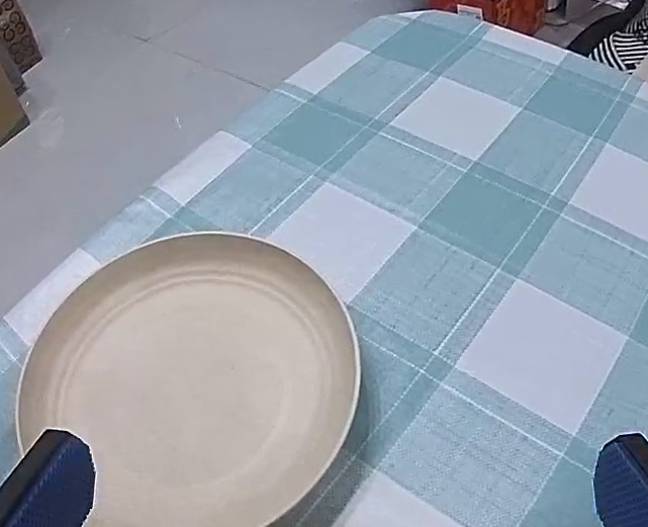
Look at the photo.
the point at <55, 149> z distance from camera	126.7 cm
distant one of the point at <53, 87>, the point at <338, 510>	the point at <53, 87>
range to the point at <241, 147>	46.7 cm
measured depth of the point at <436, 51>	52.1 cm
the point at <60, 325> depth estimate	35.5 cm
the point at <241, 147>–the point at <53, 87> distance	121.7 cm
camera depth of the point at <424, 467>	29.8 cm
